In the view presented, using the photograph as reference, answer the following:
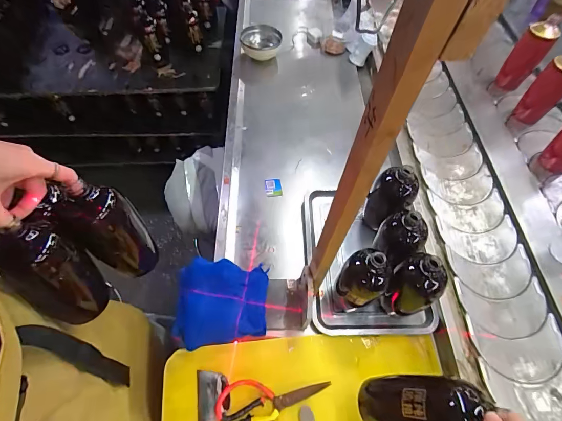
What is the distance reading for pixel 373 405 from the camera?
0.486 meters

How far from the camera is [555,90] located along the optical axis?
86.5 cm

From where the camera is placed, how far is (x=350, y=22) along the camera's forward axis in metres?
1.200

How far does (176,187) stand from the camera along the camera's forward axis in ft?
3.772

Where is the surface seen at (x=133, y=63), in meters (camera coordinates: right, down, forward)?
(-0.585, -0.585, 1.274)

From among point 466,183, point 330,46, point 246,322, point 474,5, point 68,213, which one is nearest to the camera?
point 474,5

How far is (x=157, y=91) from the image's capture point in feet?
4.039

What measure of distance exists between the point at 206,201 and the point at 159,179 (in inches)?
24.67

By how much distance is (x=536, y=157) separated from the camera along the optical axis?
2.891 feet

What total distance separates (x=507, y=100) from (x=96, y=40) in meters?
1.554

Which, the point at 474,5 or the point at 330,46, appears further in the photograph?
the point at 330,46

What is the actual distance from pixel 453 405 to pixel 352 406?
0.235 m

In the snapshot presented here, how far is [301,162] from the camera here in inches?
34.28

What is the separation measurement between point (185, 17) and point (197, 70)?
7.14 inches

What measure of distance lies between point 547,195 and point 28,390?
106.9 cm

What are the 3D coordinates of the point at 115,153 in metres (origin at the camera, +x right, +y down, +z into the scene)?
(-0.802, -0.276, 1.552)

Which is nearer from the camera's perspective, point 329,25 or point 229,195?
point 229,195

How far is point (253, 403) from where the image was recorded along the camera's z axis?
0.559 meters

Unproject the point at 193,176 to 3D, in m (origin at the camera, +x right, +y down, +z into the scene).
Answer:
(-0.314, -0.123, 1.145)

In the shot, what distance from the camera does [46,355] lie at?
0.365 m

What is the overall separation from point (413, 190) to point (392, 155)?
31.0 cm

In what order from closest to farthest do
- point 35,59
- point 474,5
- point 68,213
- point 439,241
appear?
point 474,5 < point 68,213 < point 439,241 < point 35,59
